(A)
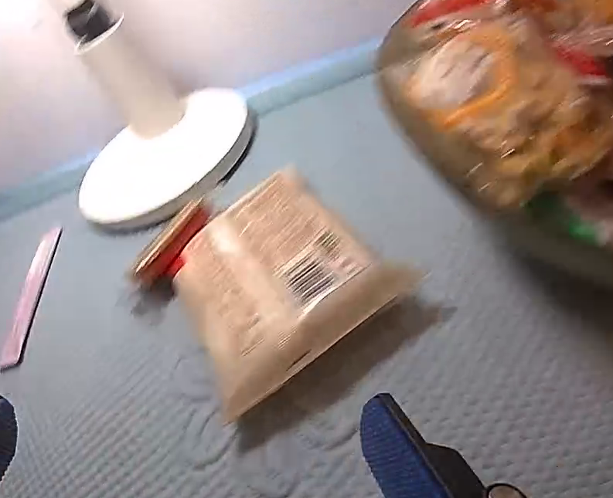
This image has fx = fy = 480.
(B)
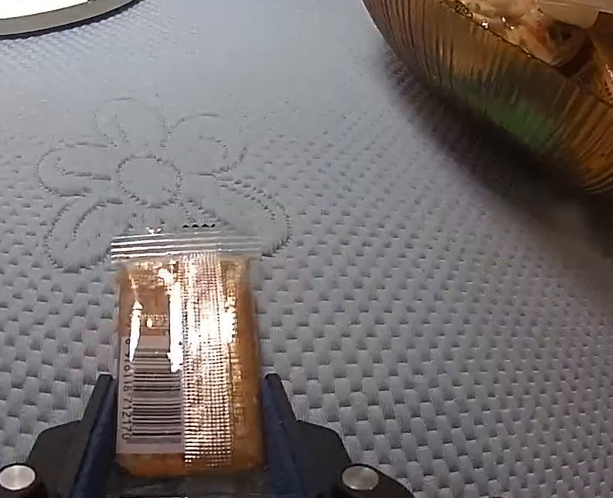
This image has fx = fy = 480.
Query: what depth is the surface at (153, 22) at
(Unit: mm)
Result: Close to 252 millimetres.
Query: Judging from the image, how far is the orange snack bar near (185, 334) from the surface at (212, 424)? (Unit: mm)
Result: Looks like 25 millimetres.
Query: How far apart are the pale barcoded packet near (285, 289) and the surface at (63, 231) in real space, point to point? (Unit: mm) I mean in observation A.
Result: That's roughly 256 millimetres.
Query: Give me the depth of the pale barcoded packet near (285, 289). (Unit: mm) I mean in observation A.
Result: Looks like 208 millimetres.
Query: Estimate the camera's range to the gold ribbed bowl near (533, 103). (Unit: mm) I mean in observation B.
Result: Roughly 164 millimetres.
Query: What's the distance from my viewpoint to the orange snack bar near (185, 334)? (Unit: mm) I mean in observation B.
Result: 119 millimetres.
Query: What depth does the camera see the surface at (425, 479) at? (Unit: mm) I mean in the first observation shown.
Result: The depth is 80 millimetres.
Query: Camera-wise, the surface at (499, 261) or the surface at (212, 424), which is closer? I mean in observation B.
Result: The surface at (212, 424) is nearer.
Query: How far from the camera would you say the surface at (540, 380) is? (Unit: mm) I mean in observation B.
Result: It's 150 millimetres away.
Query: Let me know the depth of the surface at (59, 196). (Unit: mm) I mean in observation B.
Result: I'd estimate 157 millimetres.
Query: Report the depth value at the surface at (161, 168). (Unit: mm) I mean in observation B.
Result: 175 millimetres from the camera.
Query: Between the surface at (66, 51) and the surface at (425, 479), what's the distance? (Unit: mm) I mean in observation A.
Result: It's about 473 millimetres.
